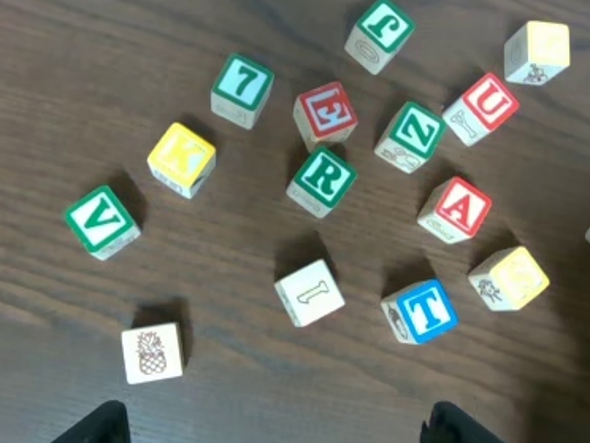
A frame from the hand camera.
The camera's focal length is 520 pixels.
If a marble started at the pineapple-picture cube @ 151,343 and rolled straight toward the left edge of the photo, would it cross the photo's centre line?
no
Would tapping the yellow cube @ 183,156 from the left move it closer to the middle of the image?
yes
